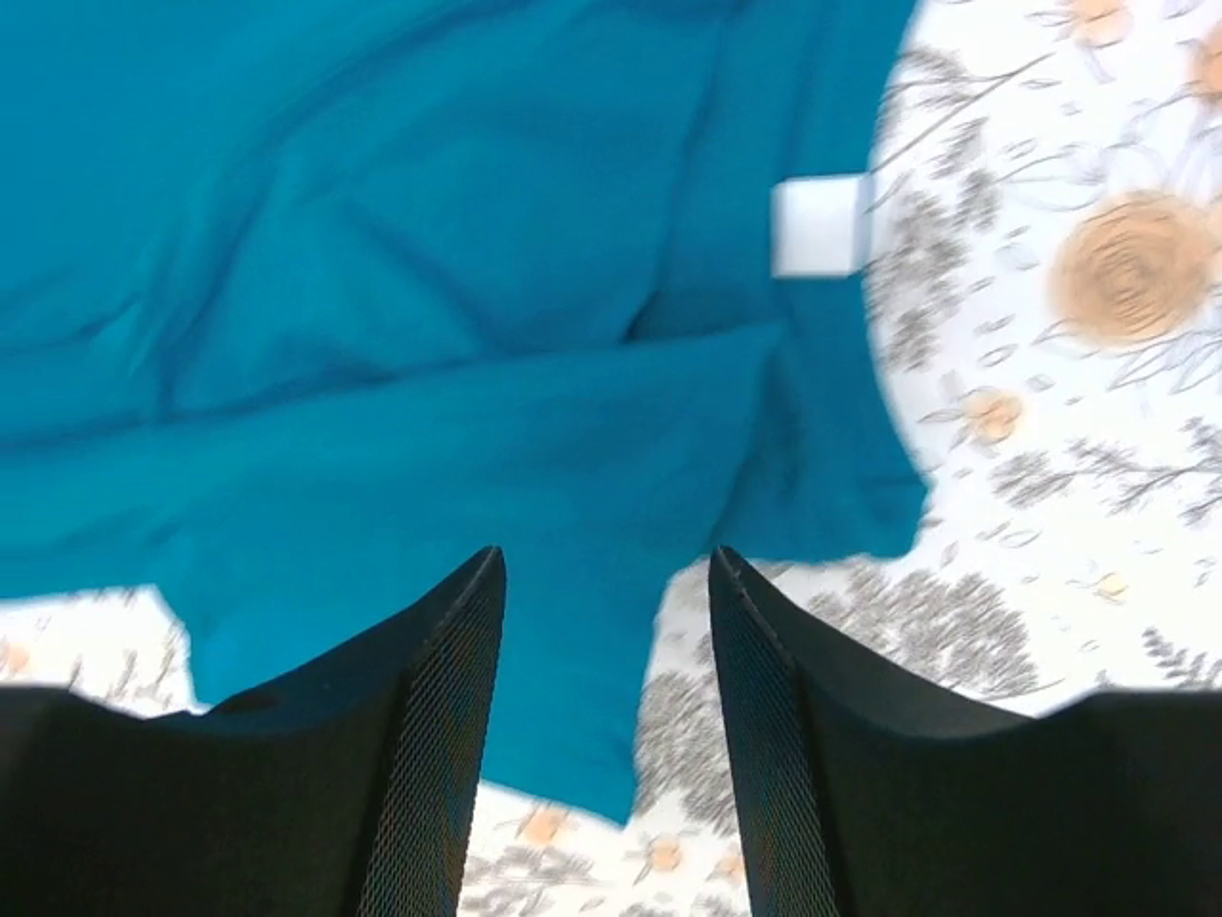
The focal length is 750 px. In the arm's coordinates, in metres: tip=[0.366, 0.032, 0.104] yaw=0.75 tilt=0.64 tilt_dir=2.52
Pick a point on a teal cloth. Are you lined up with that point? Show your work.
Teal cloth: at (384, 287)
Going straight down, the gripper lands at: (648, 463)
Gap right in the picture ~ -0.083 m
Gap up in the picture ~ 0.052 m
Picture right, in the arm's axes = (cos(yaw), sin(yaw)) = (cos(0.75), sin(0.75)) = (0.732, 0.682)
Picture up, in the arm's axes = (-sin(yaw), cos(yaw)) = (-0.682, 0.732)
Move = gap right * picture right + gap up * picture up = -0.083 * (0.732, 0.682) + 0.052 * (-0.682, 0.732) = (-0.096, -0.019) m
Goal = tip + move = (0.366, 0.032) + (-0.096, -0.019) = (0.270, 0.013) m
Distance to move = sqrt((-0.096)**2 + (-0.019)**2) = 0.098 m
Lined up (within 0.02 m)? 0.098 >= 0.02, so no
